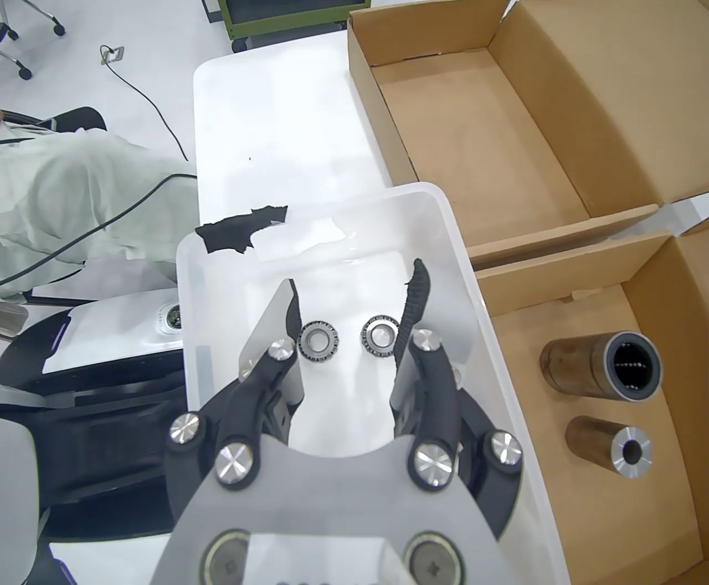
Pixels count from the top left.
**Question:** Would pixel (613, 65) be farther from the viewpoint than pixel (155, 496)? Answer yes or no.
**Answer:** no

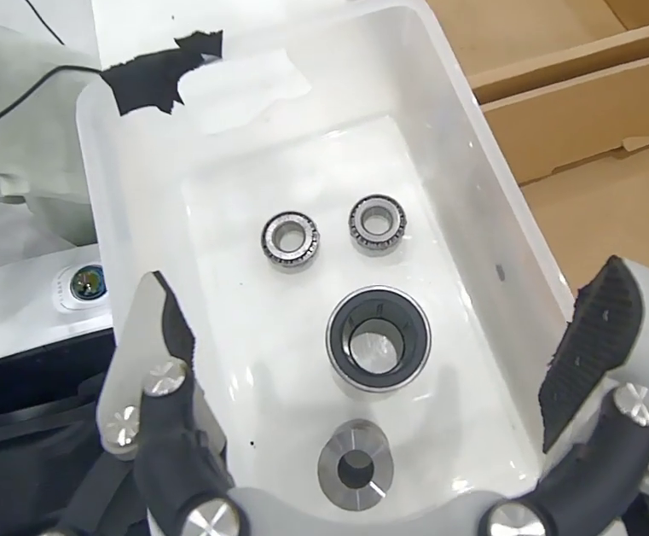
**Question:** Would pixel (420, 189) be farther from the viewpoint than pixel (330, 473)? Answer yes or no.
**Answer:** yes

